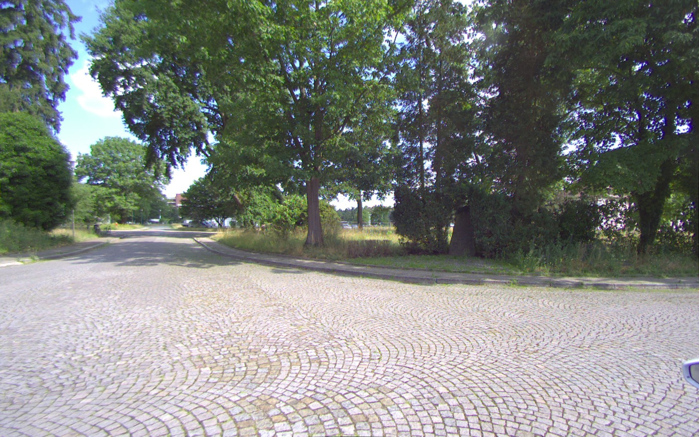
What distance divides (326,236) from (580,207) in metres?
11.6

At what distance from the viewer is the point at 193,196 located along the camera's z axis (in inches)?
2902

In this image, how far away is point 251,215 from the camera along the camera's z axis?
36.6 metres

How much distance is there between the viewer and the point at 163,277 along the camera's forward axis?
30.1 feet

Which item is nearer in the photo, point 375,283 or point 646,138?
point 375,283

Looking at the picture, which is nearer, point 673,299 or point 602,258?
point 673,299

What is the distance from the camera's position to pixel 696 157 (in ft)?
42.5

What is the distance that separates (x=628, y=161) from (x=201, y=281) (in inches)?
560

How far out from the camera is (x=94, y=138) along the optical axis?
230 feet

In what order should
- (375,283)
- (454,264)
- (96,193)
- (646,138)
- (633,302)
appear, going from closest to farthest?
1. (633,302)
2. (375,283)
3. (454,264)
4. (646,138)
5. (96,193)

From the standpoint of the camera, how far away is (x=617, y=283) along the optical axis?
10.3 m

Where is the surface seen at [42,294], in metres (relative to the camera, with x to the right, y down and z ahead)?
(-6.04, 1.38, 6.99)

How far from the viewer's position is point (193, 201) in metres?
78.1

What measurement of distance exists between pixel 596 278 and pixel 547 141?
6.48 m

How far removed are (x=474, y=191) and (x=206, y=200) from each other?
2669 inches

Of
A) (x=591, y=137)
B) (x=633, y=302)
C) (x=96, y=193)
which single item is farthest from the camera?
(x=96, y=193)

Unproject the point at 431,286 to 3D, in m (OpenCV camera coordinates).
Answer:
(1.92, 1.54, 8.71)

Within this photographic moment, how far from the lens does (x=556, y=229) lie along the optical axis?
1546cm

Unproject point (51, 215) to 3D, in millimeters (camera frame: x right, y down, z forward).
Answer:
(-17016, -286, 20308)

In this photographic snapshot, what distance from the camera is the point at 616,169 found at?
11.9 m

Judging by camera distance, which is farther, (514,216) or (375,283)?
(514,216)

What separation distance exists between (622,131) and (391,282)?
14425mm

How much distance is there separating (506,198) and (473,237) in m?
3.20
